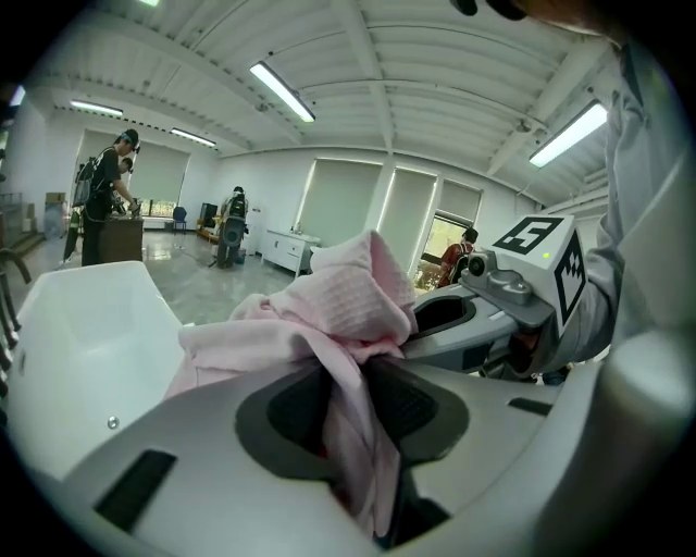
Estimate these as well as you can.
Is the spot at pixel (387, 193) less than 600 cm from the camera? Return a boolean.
true

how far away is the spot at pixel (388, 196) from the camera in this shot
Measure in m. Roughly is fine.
Roughly 2.83 m.

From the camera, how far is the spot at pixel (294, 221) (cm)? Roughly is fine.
Its depth is about 338 cm.

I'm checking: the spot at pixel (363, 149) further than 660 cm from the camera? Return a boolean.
false

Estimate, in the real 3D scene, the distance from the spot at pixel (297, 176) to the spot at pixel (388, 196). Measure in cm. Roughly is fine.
About 205 cm.

